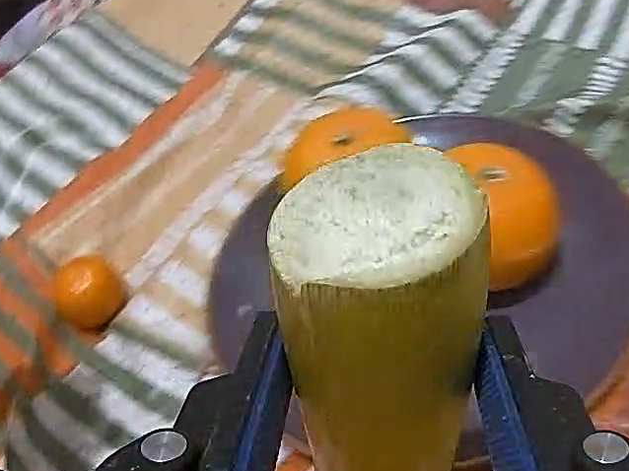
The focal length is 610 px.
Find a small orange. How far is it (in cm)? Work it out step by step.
Pixel: (524, 205)
Opposite edges: (491, 143), (534, 277)
Apparent span = √((534 − 491)² + (277 − 143)²) = 141 px
Actual span ≈ 5.8 cm
Depth = focal length × actual span ÷ apparent span = 610 × 5.8 ÷ 141 = 25.1 cm
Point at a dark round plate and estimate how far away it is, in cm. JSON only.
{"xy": [573, 316], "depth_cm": 22.9}
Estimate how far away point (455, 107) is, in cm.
36.7
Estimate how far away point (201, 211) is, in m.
0.333
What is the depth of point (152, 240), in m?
0.325
